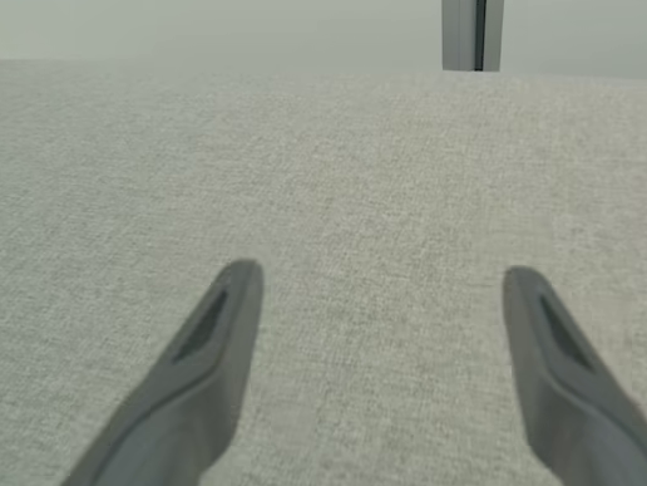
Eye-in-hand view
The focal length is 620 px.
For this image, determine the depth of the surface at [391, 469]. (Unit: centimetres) 15.1
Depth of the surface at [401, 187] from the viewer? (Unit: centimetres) 24.9
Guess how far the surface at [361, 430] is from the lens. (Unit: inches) 6.3
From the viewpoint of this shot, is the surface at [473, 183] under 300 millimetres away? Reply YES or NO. YES
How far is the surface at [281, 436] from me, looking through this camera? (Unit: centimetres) 16.4
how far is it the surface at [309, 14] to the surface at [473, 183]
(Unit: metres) 0.495
